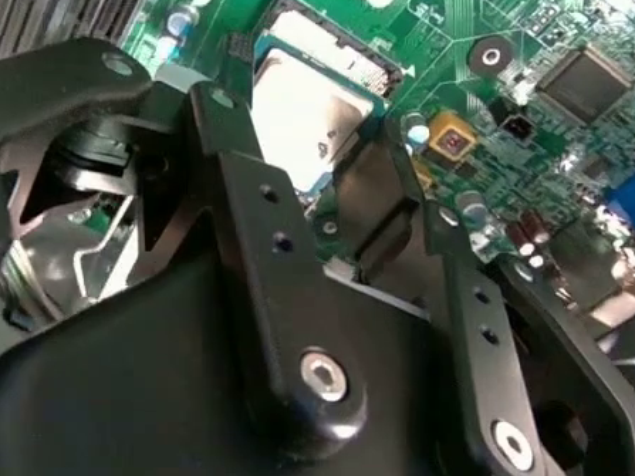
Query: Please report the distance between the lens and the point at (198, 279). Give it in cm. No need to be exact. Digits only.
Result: 8
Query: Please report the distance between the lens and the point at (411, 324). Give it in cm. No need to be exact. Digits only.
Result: 10
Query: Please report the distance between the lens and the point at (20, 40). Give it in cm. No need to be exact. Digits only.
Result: 14
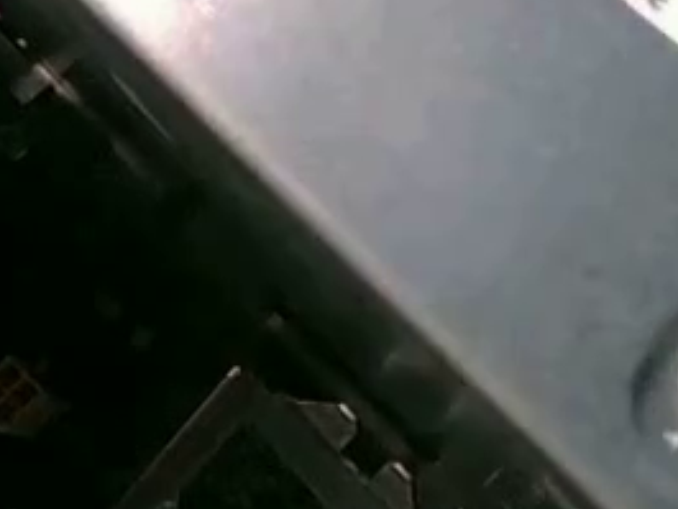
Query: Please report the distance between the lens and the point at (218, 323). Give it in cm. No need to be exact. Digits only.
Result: 19
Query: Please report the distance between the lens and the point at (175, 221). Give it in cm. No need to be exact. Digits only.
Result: 20
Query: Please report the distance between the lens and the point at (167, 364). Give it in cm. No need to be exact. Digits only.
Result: 19
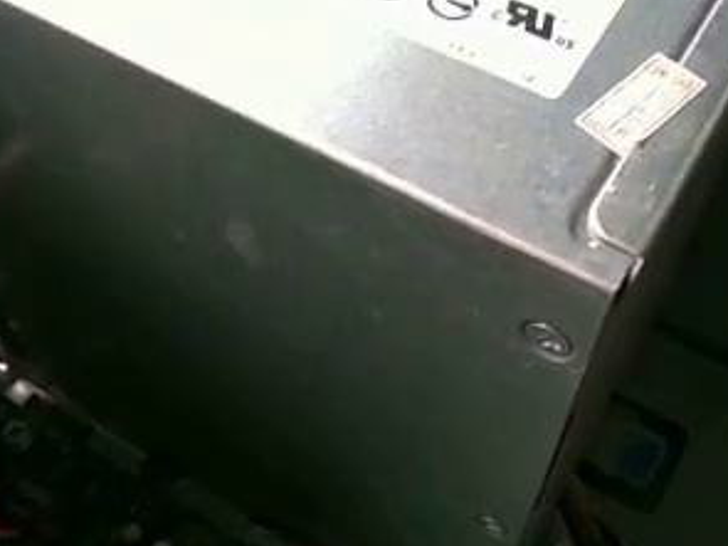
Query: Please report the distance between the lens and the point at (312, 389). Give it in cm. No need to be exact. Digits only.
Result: 15
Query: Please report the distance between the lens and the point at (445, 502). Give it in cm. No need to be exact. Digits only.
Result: 16
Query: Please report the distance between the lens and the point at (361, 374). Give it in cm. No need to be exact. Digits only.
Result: 14
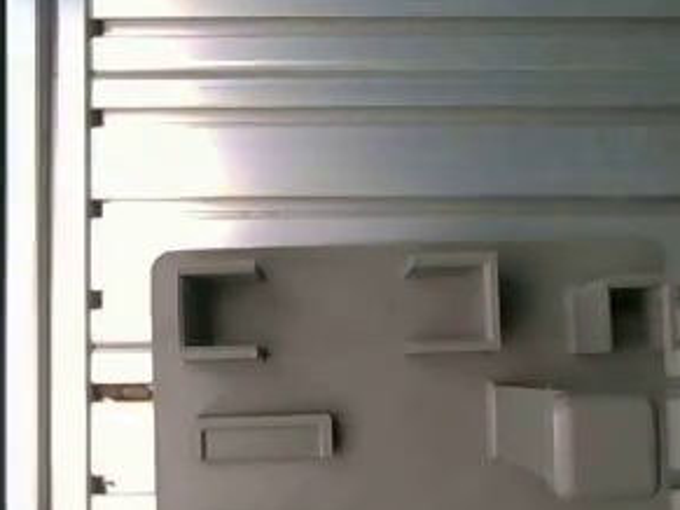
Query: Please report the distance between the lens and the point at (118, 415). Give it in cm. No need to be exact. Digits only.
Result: 39
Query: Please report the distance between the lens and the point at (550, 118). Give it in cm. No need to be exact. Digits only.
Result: 41
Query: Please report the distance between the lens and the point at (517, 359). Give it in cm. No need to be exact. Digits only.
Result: 39
